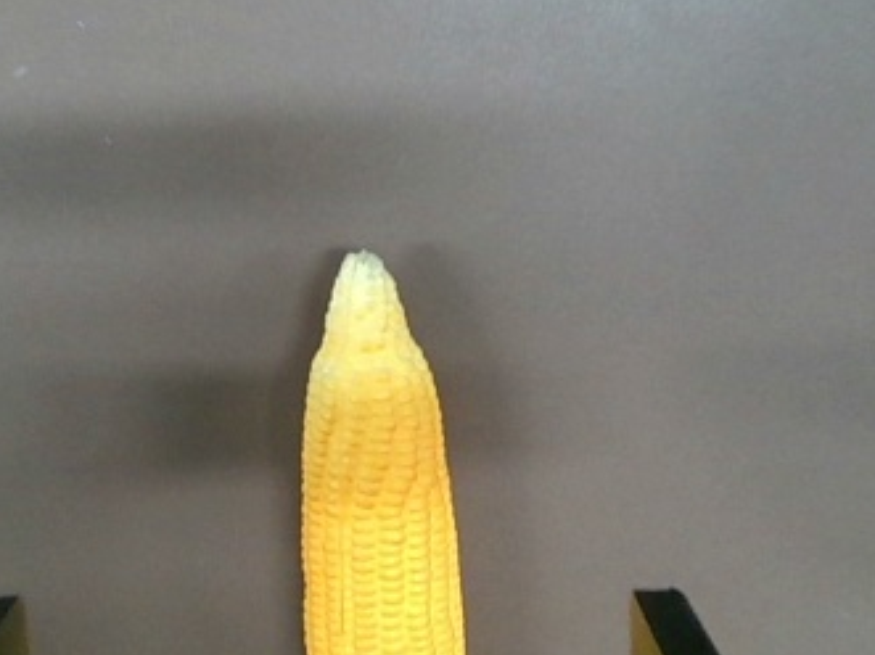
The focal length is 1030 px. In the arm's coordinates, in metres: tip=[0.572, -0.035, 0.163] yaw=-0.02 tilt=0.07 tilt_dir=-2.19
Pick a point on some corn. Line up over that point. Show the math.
Corn: at (387, 616)
Where the gripper would land: (374, 364)
Offset right in the image ≈ 0.003 m
Offset up in the image ≈ -0.074 m
Image right, in the arm's axes = (cos(yaw), sin(yaw)) = (cos(-0.02), sin(-0.02)) = (1.000, -0.020)
Image up, in the arm's axes = (-sin(yaw), cos(yaw)) = (0.020, 1.000)
Move = offset right × image right + offset up × image up = 0.003 × (1.000, -0.020) + (-0.074) × (0.020, 1.000) = (0.002, -0.074) m
Goal = tip + move = (0.572, -0.035) + (0.002, -0.074) = (0.574, -0.109) m
Distance to move = √(0.002² + (-0.074)²) = 0.074 m
Lined up before moving (within 0.02 m)? 0.074 ≥ 0.02, so no
